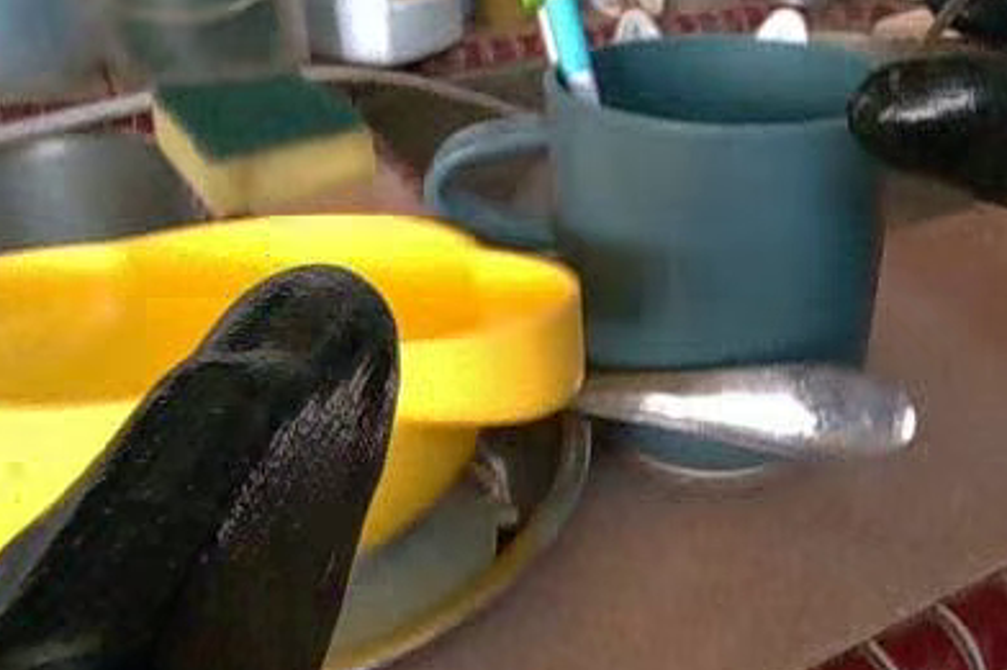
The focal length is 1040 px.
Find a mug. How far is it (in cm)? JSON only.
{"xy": [718, 219], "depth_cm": 21.7}
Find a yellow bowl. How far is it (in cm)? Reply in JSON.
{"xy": [26, 352], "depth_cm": 22.8}
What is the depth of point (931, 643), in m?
0.212
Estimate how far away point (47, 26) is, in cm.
51.9
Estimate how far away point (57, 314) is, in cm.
23.4
